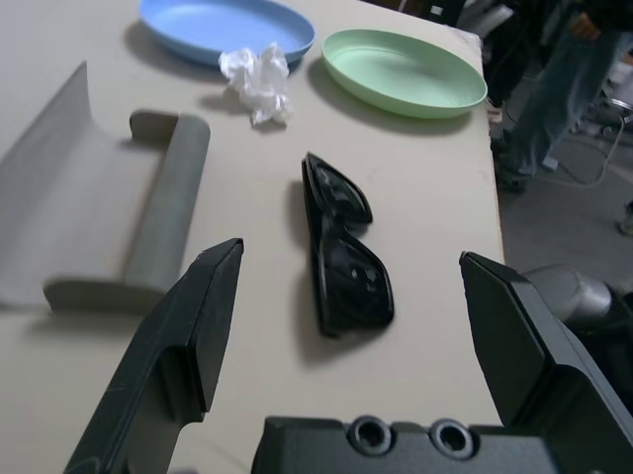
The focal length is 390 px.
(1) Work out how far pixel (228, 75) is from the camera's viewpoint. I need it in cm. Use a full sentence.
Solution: In this image, the depth of pixel (228, 75) is roughly 36.5cm.
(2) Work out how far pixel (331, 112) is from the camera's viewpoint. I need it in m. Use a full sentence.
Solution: From the viewpoint of this photo, pixel (331, 112) is 0.404m away.
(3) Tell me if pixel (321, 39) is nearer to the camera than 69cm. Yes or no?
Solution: yes
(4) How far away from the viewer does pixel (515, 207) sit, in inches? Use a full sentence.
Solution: Looking through the camera, pixel (515, 207) is about 63.0in away.
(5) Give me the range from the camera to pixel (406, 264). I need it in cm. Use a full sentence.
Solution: Pixel (406, 264) is at a depth of 27.7cm.
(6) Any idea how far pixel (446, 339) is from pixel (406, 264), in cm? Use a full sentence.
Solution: A string stretched from pixel (446, 339) to pixel (406, 264) would measure 6.0cm.
